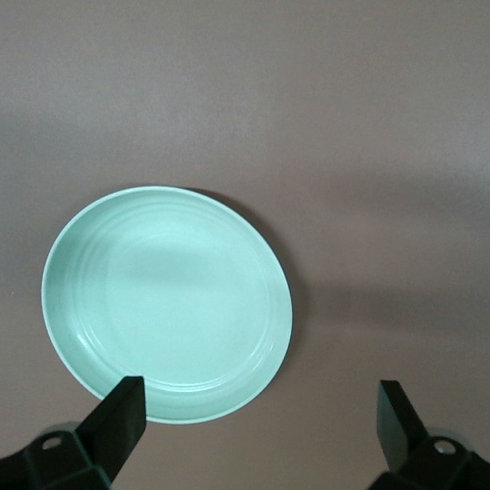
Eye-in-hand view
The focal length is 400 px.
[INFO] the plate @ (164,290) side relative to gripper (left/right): left
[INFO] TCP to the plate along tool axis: 16.7 centimeters
